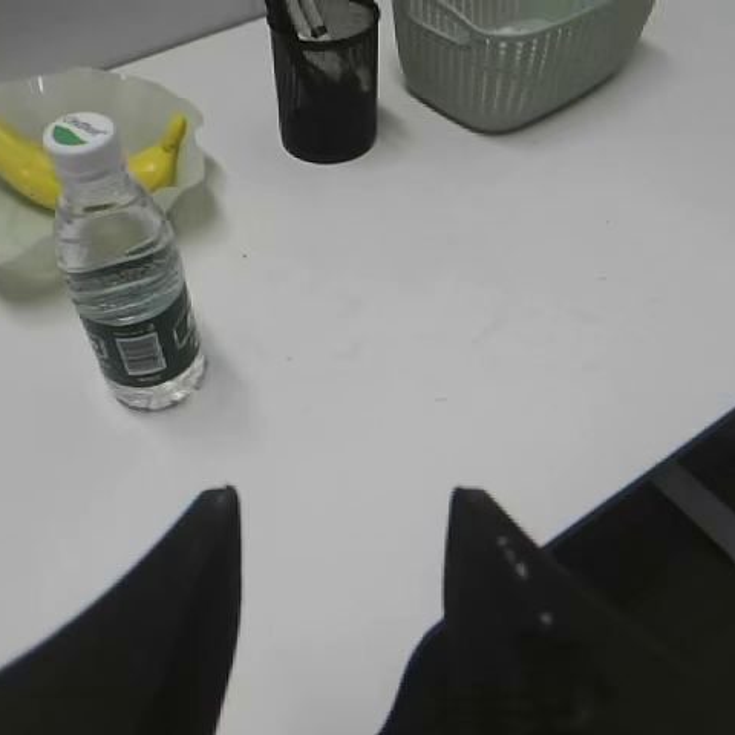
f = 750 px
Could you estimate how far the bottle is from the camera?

approx. 351 millimetres

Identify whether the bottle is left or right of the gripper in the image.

left

